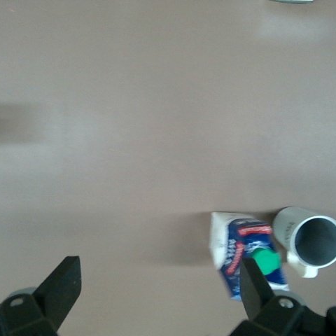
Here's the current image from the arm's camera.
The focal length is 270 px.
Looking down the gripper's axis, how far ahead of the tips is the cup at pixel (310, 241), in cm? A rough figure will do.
roughly 32cm
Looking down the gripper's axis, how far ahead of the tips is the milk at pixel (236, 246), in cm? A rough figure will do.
roughly 20cm
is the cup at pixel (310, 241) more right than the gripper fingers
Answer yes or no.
yes
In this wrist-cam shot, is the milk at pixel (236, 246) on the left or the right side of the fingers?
right
